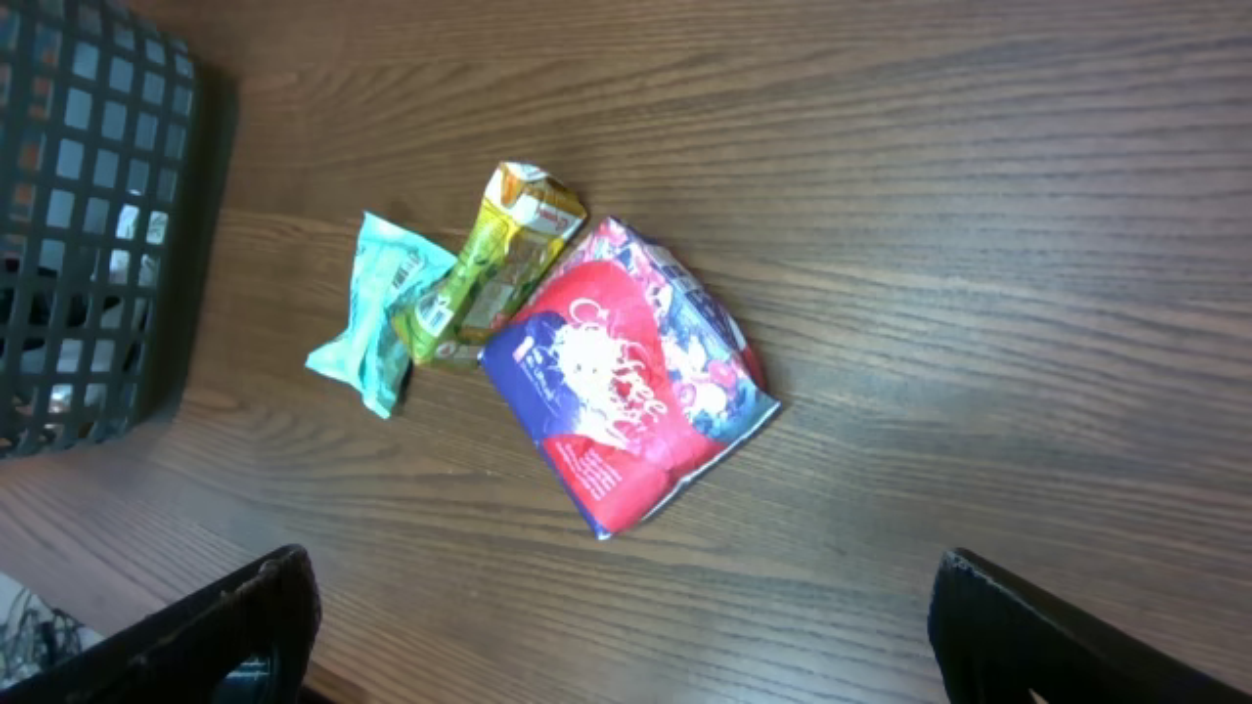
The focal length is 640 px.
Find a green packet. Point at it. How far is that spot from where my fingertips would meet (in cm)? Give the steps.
Where the fingertips would meet: at (618, 581), depth ≈ 9.5 cm
Green packet: at (533, 214), depth ≈ 36.8 cm
Forward = object depth - fingertip depth = 36.8 - 9.5 = 27.3 cm
Right of the fingertips ≈ -5.0 cm
Down from the fingertips ≈ -11.3 cm
Total distance = sqrt(forward^2 + right^2 + down^2) = sqrt(27.3^2 + (-5.0)^2 + (-11.3)^2) = 30.0 cm
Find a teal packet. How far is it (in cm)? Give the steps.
Position in the image: (402, 263)
Edges: (349, 384), (412, 232)
Apparent size = sqrt((412 - 349)^2 + (384 - 232)^2) = 165 px
Physical size ≈ 11.6 cm
Depth = focal length * physical size / apparent size = 640 * 11.6 / 165 = 45.0 cm
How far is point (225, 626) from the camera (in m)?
0.074
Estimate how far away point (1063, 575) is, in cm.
29.0
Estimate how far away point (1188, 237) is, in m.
0.277
